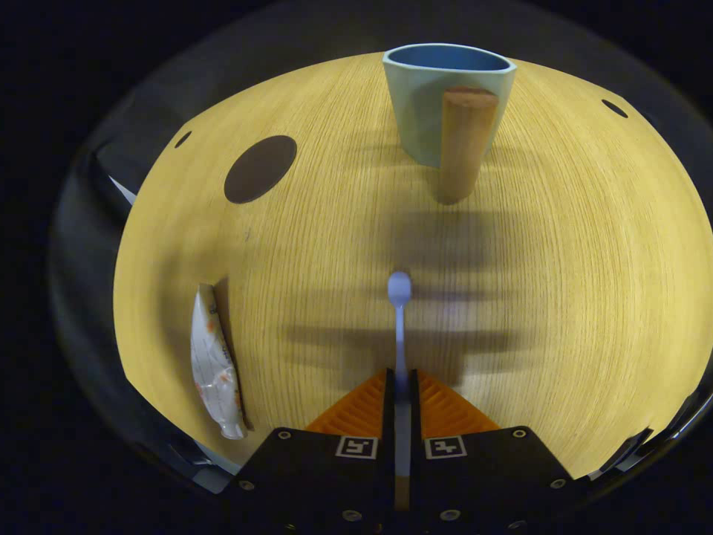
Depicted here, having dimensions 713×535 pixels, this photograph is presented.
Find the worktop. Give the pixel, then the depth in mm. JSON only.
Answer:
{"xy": [574, 282], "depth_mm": 110}

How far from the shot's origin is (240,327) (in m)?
0.178

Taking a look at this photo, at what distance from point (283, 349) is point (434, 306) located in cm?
11.5

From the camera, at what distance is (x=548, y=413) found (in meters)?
0.095

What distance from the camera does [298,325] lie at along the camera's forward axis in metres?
0.163

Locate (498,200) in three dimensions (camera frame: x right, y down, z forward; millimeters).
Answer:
(97, -54, 138)

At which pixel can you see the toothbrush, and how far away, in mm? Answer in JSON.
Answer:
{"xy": [399, 313], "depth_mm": 142}

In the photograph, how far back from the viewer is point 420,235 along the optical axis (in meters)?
0.150

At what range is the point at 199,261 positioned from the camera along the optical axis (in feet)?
0.702

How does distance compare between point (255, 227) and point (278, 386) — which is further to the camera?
point (255, 227)

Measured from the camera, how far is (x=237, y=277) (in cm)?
18.9

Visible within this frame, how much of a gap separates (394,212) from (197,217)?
234 mm

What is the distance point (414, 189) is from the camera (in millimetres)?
159

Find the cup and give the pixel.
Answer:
[434, 104]

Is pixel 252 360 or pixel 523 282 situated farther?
pixel 252 360

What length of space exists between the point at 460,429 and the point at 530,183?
0.184m

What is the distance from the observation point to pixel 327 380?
148mm

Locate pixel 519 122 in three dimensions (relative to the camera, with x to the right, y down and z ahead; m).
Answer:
(0.143, -0.160, 0.143)

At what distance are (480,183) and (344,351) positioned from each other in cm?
16.4
